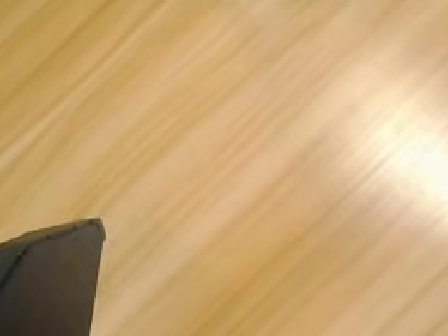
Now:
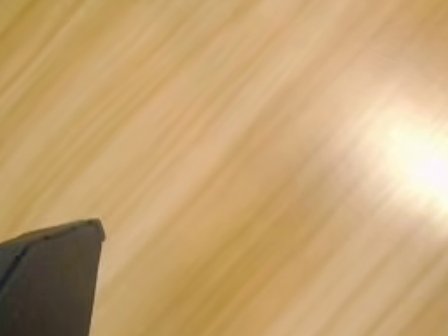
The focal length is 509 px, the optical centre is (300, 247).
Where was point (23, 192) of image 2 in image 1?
[87, 187]
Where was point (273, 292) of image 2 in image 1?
[323, 304]
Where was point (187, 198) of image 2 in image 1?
[248, 205]
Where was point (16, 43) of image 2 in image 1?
[93, 38]
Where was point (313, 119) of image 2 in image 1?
[376, 137]
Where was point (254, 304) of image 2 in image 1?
[303, 315]
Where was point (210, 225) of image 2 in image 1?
[267, 234]
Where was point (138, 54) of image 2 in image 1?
[212, 59]
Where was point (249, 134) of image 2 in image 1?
[313, 147]
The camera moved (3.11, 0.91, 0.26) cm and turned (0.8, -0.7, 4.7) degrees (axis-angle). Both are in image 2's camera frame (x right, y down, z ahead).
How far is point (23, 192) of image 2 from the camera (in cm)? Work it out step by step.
Same point in image 1: (87, 187)
Lens distortion: small
Corrected for the turn = (87, 187) rotated by (-0.8, 0.7, -4.7) degrees = (91, 212)
Disparity in x = 91 - 23 = 68 px
Pixels from centre = 91 - 300 = -209 px
Depth = (focal length * move right - pixels from centre * move ahead) / disparity = (509 * 3.11 - (-209) * 0.26) / 68 = (1582.99 - (-54.34)) / 68 = 1637.33 / 68 = 24.1 cm
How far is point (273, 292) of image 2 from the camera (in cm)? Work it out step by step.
Same point in image 1: (323, 304)
Lens distortion: small
Corrected for the turn = (323, 304) rotated by (-0.8, 0.7, -4.7) degrees = (334, 309)
Disparity in x = 334 - 273 = 61 px
Pixels from centre = 334 - 300 = 34 px
Depth = (focal length * move right - pixels from centre * move ahead) / disparity = (509 * 3.11 - 34 * 0.26) / 61 = (1582.99 - 8.84) / 61 = 1574.15 / 61 = 25.8 cm
